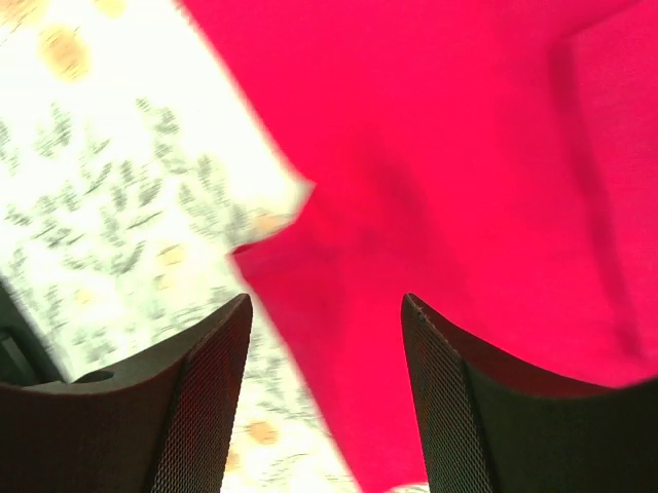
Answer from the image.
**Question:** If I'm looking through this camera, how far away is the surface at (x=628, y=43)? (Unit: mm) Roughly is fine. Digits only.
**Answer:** 168

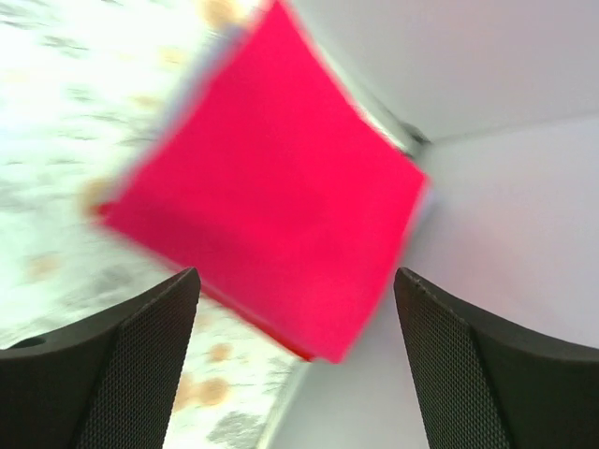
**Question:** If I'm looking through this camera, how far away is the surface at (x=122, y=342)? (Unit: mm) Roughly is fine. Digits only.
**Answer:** 87

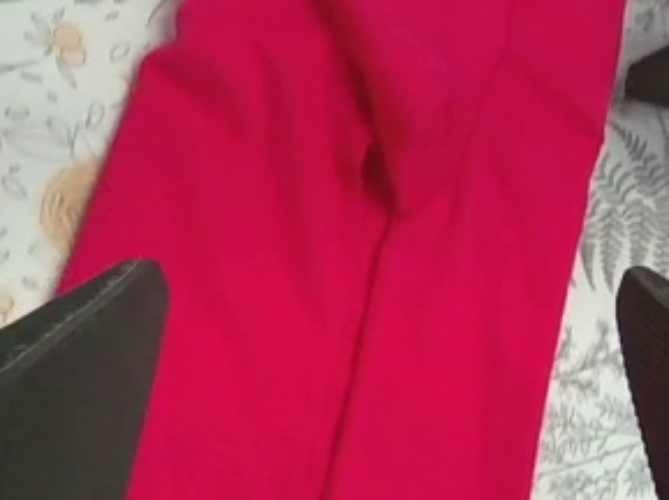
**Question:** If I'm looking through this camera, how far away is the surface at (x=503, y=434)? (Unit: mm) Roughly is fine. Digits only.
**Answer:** 424

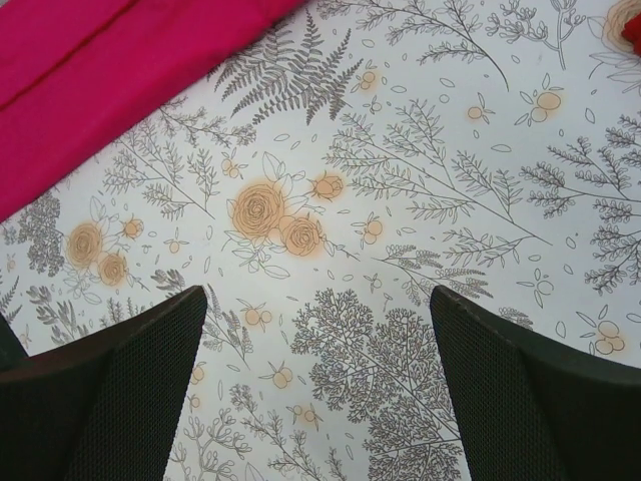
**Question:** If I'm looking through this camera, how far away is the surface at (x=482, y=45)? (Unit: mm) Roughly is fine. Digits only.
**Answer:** 256

